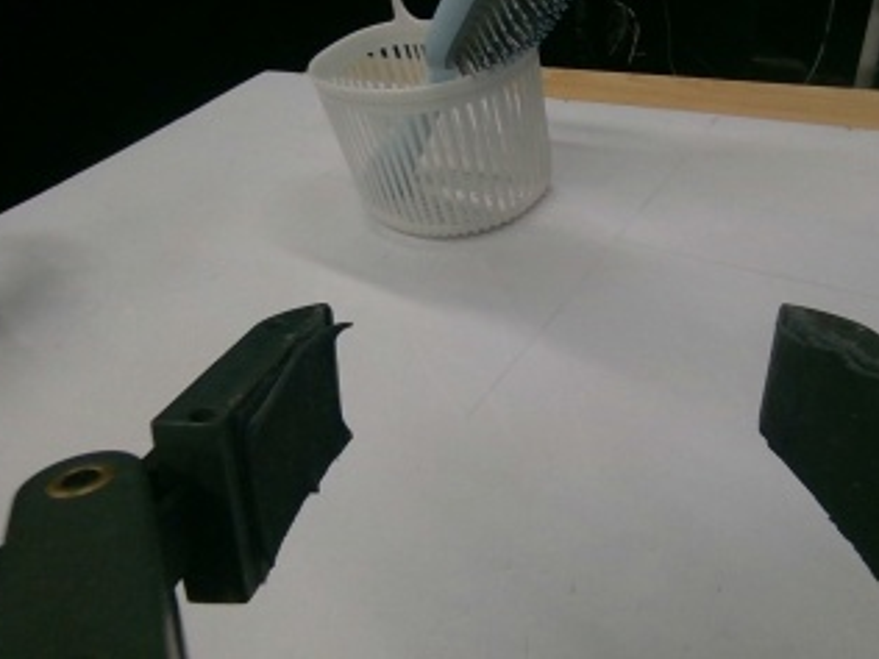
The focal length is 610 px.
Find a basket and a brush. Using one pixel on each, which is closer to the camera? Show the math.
Basket: pixel (435, 140), depth ≈ 30.5 cm
Brush: pixel (488, 23), depth ≈ 26.9 cm
Depths: 26.9 < 30.5
Answer: brush
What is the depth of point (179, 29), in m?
1.035
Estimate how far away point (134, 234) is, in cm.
44.0
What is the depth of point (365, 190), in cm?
35.8
